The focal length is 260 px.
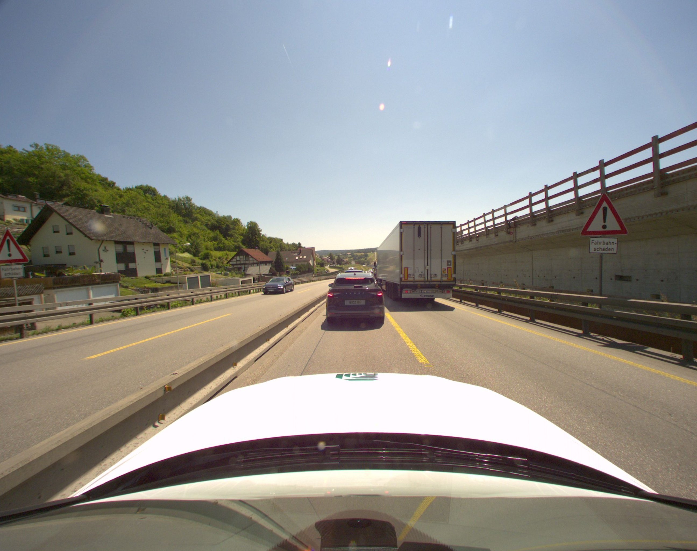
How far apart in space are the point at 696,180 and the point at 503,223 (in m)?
8.86

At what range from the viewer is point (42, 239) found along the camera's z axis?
36.1 m

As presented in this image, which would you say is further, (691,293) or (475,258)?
(475,258)

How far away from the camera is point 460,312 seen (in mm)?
10231

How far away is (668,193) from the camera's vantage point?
751 cm

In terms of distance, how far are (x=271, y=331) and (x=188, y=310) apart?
31.0 ft

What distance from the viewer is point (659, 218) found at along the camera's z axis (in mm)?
7905

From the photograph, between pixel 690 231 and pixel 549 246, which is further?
pixel 549 246

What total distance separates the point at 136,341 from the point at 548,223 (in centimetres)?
1621

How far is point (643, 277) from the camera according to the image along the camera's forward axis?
30.5 feet

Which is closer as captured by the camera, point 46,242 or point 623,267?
point 623,267

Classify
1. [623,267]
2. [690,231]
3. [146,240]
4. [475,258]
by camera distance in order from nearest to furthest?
1. [690,231]
2. [623,267]
3. [475,258]
4. [146,240]

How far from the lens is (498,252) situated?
18179 mm

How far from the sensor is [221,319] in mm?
9575

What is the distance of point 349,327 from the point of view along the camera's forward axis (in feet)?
24.6

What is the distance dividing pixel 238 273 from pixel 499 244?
65.6 metres

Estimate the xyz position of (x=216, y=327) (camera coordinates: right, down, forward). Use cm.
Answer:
(-422, 164, 805)

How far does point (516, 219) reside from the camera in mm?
14569

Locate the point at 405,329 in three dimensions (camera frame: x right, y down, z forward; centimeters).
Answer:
(142, 149, 701)

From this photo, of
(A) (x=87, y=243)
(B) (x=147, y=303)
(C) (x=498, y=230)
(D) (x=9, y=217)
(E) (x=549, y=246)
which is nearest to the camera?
(B) (x=147, y=303)

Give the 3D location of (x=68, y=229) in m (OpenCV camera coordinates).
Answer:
(-38.94, -6.02, 35.60)

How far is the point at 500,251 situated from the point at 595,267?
691 centimetres

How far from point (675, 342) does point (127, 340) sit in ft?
39.5
